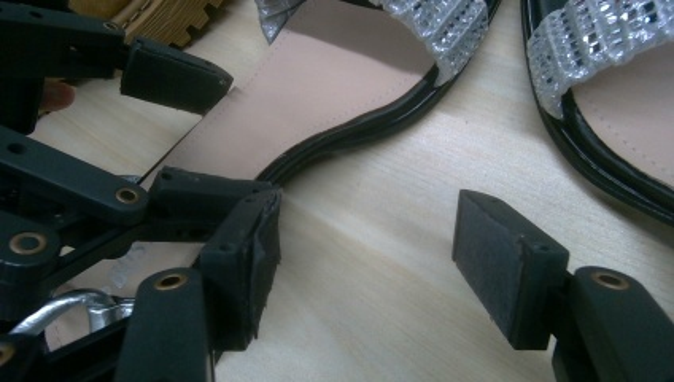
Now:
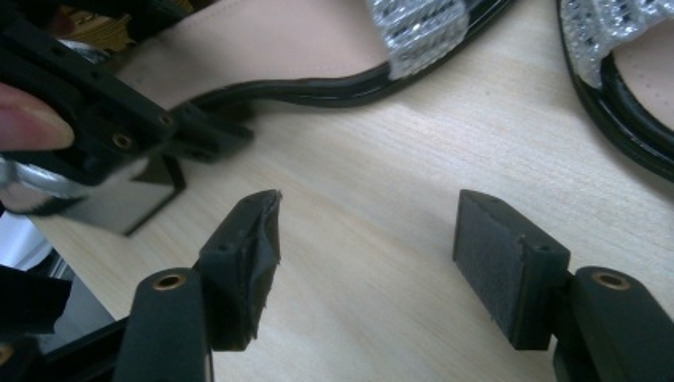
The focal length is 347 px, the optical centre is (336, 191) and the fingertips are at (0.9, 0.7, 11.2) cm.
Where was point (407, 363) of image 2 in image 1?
[397, 373]
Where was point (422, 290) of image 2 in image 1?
[411, 304]
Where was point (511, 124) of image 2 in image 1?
[487, 151]
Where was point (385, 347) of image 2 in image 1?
[376, 359]
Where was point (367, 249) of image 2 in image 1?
[360, 266]
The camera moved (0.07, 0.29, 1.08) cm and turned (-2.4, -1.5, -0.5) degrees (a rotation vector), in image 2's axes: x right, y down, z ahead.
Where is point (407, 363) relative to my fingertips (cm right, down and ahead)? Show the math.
Match in image 1: (397, 373)
Lens distortion: small
With the camera's turn undone = (397, 373) rotated by (2.4, 1.5, 0.5) degrees = (404, 356)
Parallax in y = 356 - 363 = -7 px, too small to triangulate
Estimated depth ~ 12.1 cm
Right of the camera = (x - centre x) * depth / focal length = (407 - 336) * 12.1 / 347 = 2.5 cm
Down from the camera = (y - centre y) * depth / focal length = (363 - 191) * 12.1 / 347 = 6.0 cm
From the fingertips = (right, down, depth) - fingertips = (2.5, 6.0, 12.1) - (0.9, 0.7, 11.2) = (1.6, 5.3, 0.9) cm
If I closed now, would that point be between the fingertips? no
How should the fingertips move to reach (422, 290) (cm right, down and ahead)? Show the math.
Match in image 1: (411, 304)
Lens distortion: small
With the camera's turn undone = (411, 304) rotated by (2.4, 1.5, 0.5) degrees = (419, 289)
Parallax in x = 419 - 422 = -3 px, too small to triangulate
Estimated depth ~ 12.5 cm
Right of the camera = (x - centre x) * depth / focal length = (422 - 336) * 12.5 / 347 = 3.1 cm
Down from the camera = (y - centre y) * depth / focal length = (290 - 191) * 12.5 / 347 = 3.6 cm
From the fingertips = (right, down, depth) - fingertips = (3.1, 3.6, 12.5) - (0.9, 0.7, 11.2) = (2.2, 2.9, 1.3) cm
If I closed now, would that point be between the fingertips? no
